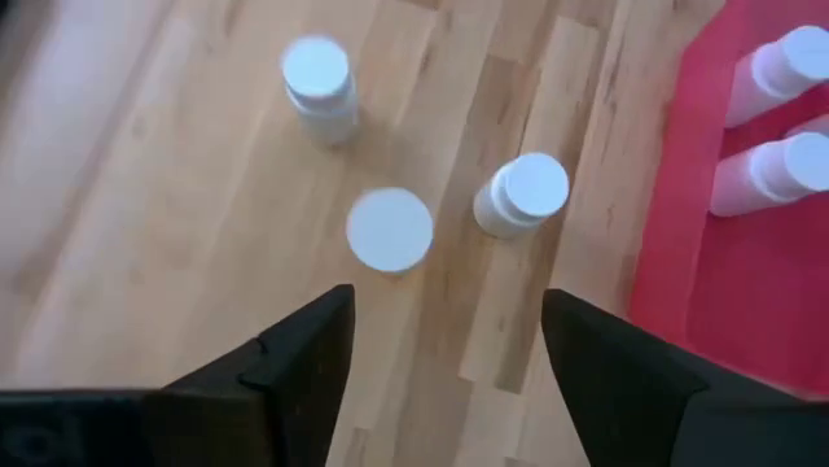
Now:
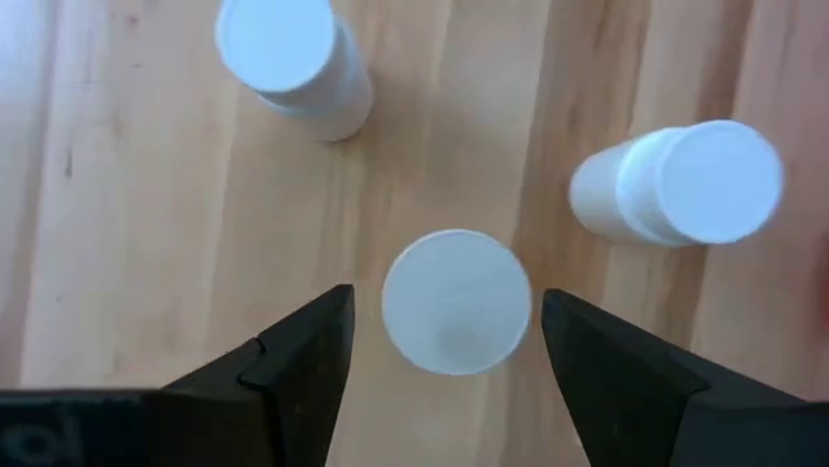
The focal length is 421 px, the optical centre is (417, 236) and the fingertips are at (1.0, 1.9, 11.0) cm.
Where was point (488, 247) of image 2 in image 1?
[413, 203]
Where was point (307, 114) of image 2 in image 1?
[318, 118]
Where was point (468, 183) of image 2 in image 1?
[409, 188]
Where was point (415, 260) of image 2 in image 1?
[370, 203]
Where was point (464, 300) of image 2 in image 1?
[394, 230]
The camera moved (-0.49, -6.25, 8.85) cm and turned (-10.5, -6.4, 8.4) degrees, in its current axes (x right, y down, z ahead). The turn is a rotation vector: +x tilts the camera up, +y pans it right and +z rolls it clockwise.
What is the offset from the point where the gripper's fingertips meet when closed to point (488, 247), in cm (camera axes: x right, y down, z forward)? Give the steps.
Match in image 1: (413, 203)
Lens distortion: small
With the camera's turn undone = (413, 203) rotated by (10.5, 6.4, -8.4) degrees = (450, 121)
Disparity in y = 121 - 247 = -126 px
Pixels from centre = 121 - 236 = -115 px
Depth = (focal length * move down - pixels from centre * move ahead) / disparity = (421 * (-6.25) - (-115) * 8.85) / (-126) = (-2631.25 - (-1017.75)) / (-126) = -1613.5 / (-126) = 12.8 cm
Right of the camera = (x - centre x) * depth / focal length = (488 - 417) * 12.8 / 421 = 2.2 cm
Down from the camera = (y - centre y) * depth / focal length = (247 - 236) * 12.8 / 421 = 0.3 cm
From the fingertips = (right, down, depth) - fingertips = (2.2, 0.3, 12.8) - (1.0, 1.9, 11.0) = (1.2, -1.6, 1.8) cm
Between the fingers? no
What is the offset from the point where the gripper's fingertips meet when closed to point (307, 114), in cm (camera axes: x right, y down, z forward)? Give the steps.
Match in image 1: (318, 118)
Lens distortion: small
With the camera's turn undone = (318, 118) rotated by (10.5, 6.4, -8.4) degrees = (339, 47)
Disparity in y = 47 - 114 = -67 px
Pixels from centre = 47 - 236 = -189 px
Depth = (focal length * move down - pixels from centre * move ahead) / disparity = (421 * (-6.25) - (-189) * 8.85) / (-67) = (-2631.25 - (-1672.65)) / (-67) = -958.6 / (-67) = 14.3 cm
Right of the camera = (x - centre x) * depth / focal length = (307 - 417) * 14.3 / 421 = -3.7 cm
Down from the camera = (y - centre y) * depth / focal length = (114 - 236) * 14.3 / 421 = -4.1 cm
From the fingertips = (right, down, depth) - fingertips = (-3.7, -4.1, 14.3) - (1.0, 1.9, 11.0) = (-4.7, -6.0, 3.3) cm
Between the fingers? no
